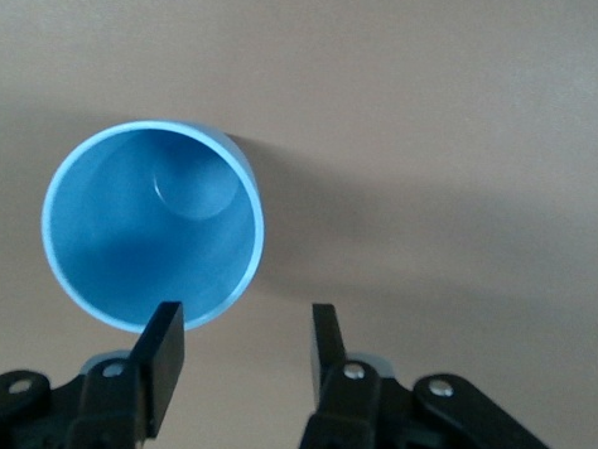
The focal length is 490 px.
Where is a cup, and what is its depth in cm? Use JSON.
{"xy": [154, 221], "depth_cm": 26.6}
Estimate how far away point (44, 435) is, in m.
0.102
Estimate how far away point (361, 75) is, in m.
0.268
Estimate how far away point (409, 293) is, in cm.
28.5
